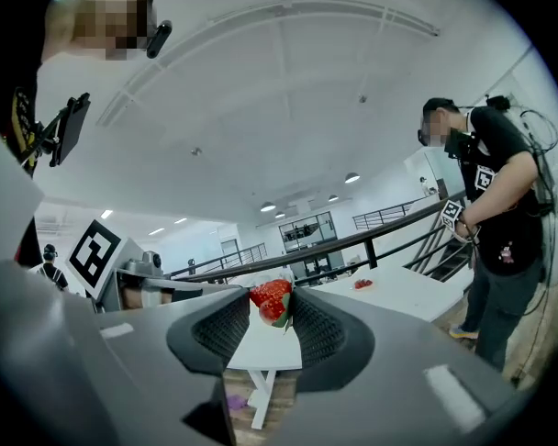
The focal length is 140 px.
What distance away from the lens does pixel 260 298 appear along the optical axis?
9.4 centimetres

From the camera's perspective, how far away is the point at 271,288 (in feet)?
0.314

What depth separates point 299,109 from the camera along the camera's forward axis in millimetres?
2613

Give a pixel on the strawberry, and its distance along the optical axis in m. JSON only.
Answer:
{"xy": [271, 299], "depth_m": 0.090}

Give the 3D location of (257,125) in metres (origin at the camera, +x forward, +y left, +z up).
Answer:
(2.734, 0.472, 2.216)

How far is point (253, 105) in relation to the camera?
2.207 meters

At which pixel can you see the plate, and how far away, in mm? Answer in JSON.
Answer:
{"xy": [363, 286], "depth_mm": 683}

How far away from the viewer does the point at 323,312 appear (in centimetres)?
6.5

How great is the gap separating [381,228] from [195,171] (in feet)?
13.268

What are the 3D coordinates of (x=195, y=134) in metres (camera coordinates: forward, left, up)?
(2.283, 1.710, 1.825)

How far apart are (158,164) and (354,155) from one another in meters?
6.439

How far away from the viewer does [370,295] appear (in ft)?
1.951

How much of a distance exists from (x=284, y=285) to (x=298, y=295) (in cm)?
1.3

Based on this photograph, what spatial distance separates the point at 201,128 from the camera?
2226 millimetres

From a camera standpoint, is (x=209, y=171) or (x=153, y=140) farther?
(x=209, y=171)

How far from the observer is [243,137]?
114.90 inches

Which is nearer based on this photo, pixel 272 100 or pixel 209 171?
pixel 272 100

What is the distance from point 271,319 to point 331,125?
447.2 centimetres

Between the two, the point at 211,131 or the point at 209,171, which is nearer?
the point at 211,131
